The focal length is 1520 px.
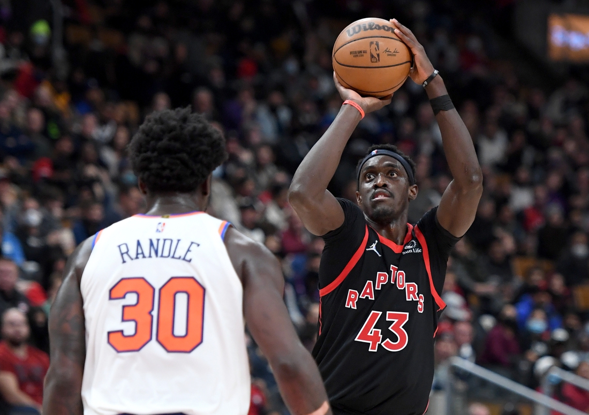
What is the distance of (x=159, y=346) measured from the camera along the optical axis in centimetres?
529

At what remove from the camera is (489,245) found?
26859 millimetres

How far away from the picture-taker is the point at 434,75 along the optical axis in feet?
27.0

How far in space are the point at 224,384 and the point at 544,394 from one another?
40.5 feet

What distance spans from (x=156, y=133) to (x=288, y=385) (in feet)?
3.82

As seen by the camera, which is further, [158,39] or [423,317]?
[158,39]

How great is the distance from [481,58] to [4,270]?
2378 cm

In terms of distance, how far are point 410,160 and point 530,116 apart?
25897 mm

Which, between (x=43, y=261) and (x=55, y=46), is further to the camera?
(x=55, y=46)

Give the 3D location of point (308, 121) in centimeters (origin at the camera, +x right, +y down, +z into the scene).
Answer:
(26, -155, 2734)

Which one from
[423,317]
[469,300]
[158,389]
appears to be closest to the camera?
[158,389]

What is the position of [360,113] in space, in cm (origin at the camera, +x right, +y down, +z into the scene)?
(33, -47, 765)

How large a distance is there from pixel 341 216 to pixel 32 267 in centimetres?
942

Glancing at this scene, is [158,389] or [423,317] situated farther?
[423,317]

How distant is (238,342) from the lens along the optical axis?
549 centimetres

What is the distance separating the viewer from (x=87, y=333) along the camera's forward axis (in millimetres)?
5582

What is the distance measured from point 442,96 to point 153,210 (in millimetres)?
2713

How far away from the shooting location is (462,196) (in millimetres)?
7910

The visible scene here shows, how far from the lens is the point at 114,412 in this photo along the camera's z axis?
17.4ft

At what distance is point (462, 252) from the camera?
81.9 ft

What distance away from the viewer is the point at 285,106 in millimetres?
27531

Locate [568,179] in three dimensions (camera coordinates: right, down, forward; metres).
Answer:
(5.42, -0.56, 30.02)

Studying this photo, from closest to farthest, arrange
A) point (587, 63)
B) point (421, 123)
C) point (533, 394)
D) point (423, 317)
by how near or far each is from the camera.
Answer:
point (423, 317) < point (533, 394) < point (421, 123) < point (587, 63)
